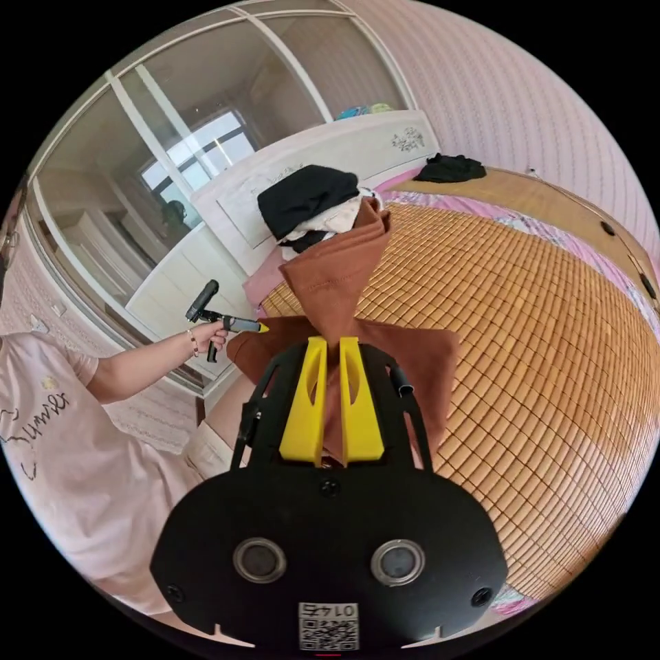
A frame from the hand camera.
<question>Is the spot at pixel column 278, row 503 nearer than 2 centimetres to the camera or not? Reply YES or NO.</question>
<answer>NO</answer>
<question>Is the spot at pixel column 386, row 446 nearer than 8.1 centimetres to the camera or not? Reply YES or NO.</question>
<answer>YES</answer>
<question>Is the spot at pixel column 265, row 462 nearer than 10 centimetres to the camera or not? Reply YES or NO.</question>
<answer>YES</answer>
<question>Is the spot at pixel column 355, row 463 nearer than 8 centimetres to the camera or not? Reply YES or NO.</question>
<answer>YES</answer>
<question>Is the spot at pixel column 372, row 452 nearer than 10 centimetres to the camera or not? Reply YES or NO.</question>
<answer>YES</answer>
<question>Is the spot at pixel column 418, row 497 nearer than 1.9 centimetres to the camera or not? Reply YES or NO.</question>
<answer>NO</answer>
